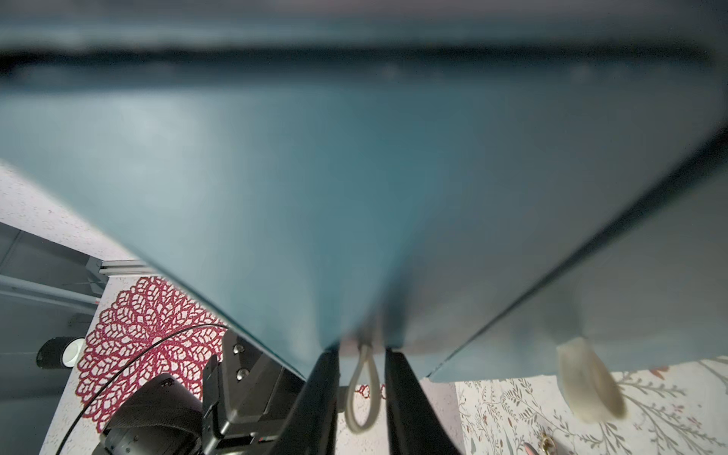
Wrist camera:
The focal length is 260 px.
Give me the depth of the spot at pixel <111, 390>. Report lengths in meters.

0.631 m

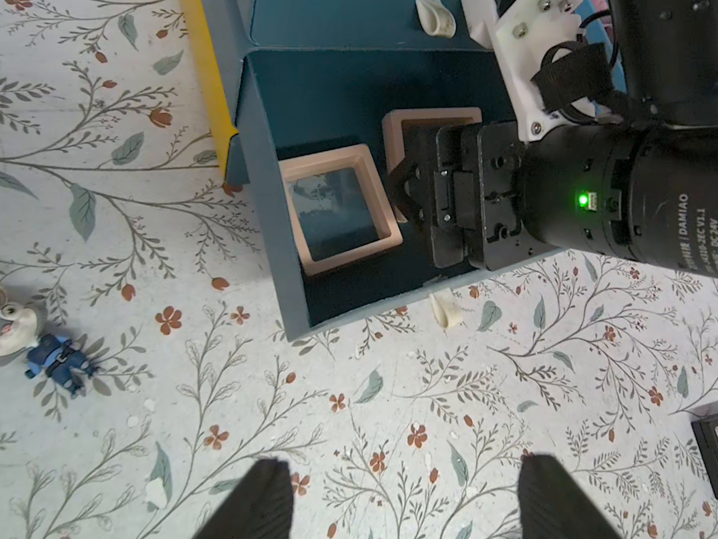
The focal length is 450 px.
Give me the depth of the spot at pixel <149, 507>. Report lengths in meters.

0.295 m

